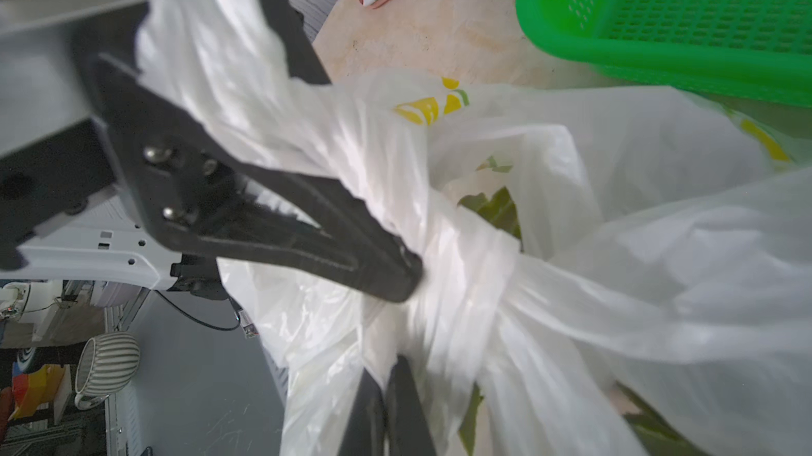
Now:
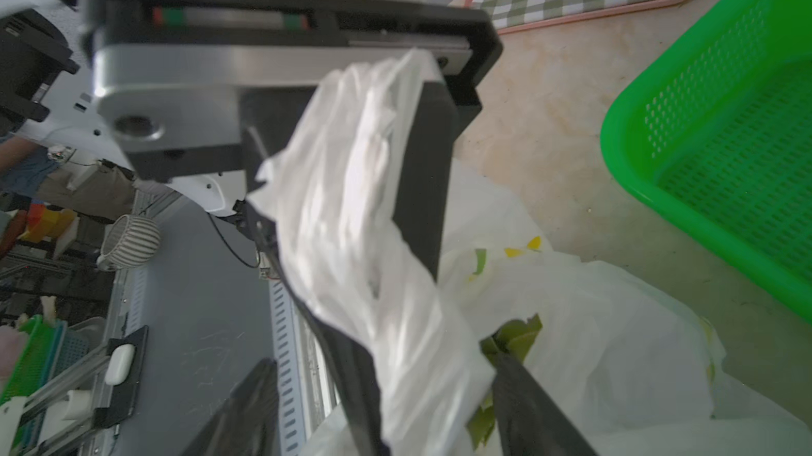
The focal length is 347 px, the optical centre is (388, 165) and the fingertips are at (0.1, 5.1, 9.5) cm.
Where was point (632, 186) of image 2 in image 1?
[568, 50]
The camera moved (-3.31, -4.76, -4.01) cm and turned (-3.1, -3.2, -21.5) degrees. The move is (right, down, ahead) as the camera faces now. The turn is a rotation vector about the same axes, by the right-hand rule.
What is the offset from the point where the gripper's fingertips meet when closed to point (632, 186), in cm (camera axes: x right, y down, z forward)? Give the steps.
In image 1: (568, 50)
Lens distortion: small, but non-square pixels can throw off triangulation
Estimated depth ≈ 26.5 cm
Right of the camera = (x - centre x) · depth / focal length = (632 - 388) · 26.5 / 347 = 18.6 cm
Down from the camera = (y - centre y) · depth / focal length = (186 - 165) · 26.5 / 347 = 1.6 cm
From the fingertips = (right, down, depth) - fingertips = (18.6, 1.6, 26.5) - (0.1, 5.1, 9.5) = (18.5, -3.5, 17.0) cm
Is that point where the fingertips would close? no
